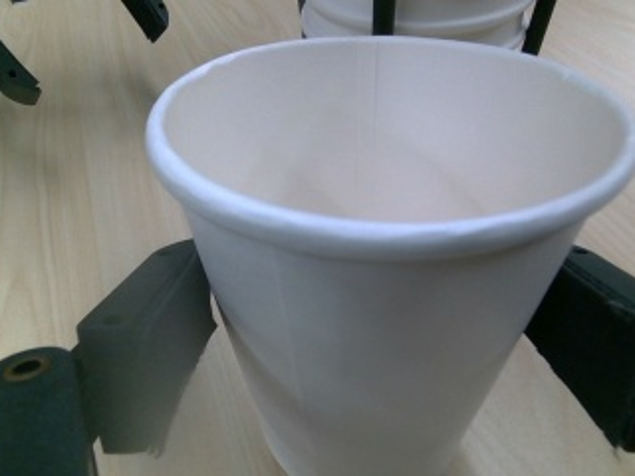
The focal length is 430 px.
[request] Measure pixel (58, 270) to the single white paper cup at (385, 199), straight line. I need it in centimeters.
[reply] 16.4 cm
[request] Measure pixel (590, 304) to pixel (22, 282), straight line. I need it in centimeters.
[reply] 22.2 cm
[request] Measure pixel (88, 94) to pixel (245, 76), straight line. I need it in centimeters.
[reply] 26.4 cm
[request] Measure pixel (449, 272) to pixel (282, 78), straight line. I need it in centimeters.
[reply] 6.5 cm
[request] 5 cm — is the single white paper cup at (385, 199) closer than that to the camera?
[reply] No
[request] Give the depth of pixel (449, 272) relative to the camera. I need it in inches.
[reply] 1.9 in
